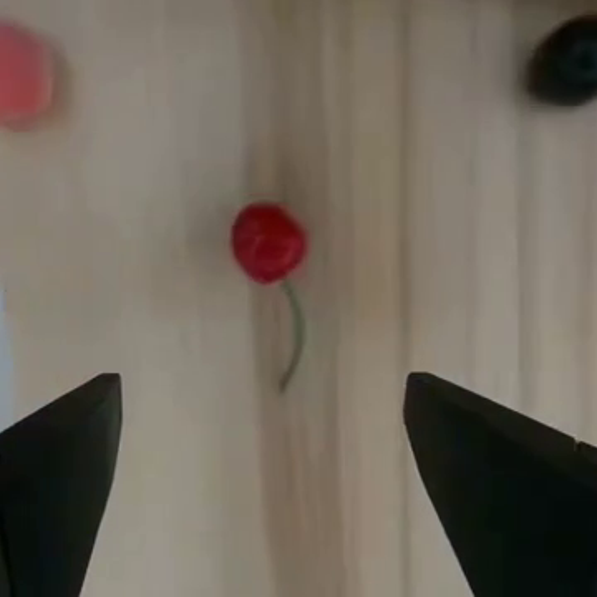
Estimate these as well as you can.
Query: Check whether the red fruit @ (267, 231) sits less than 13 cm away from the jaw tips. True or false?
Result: true
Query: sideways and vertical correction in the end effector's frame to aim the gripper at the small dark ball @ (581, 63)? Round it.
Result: Move 9 cm right and 7 cm up.
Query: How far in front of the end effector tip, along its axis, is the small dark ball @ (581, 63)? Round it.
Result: Looks like 6 cm.
